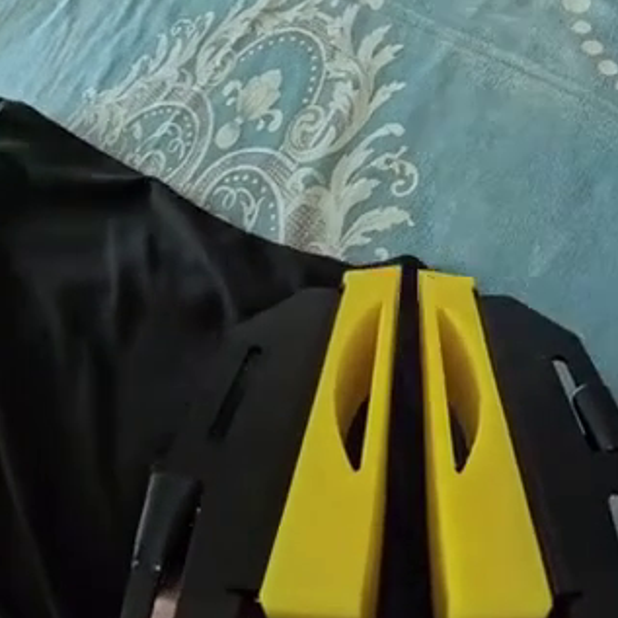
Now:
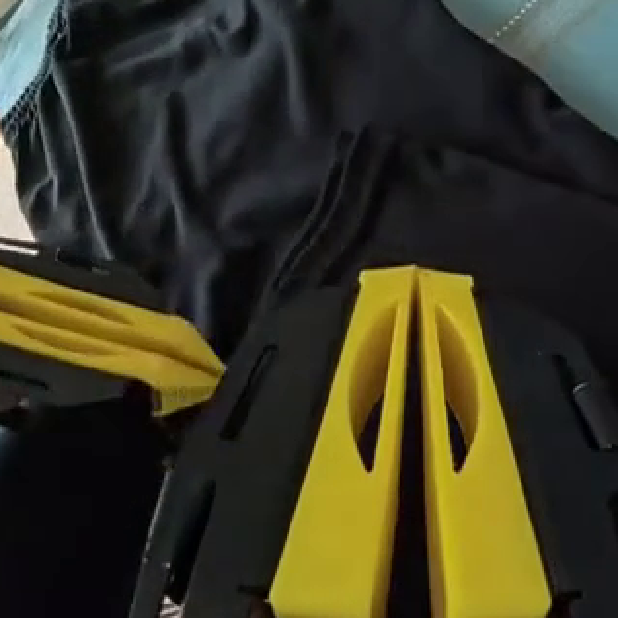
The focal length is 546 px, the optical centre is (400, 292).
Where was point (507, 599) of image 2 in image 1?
on the gripper
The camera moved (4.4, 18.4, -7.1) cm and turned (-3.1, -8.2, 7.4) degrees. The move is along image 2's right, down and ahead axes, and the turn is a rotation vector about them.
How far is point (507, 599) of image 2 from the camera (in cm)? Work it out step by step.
In image 1: it moves with the camera, so can't triangulate
Depth ≈ 6.0 cm
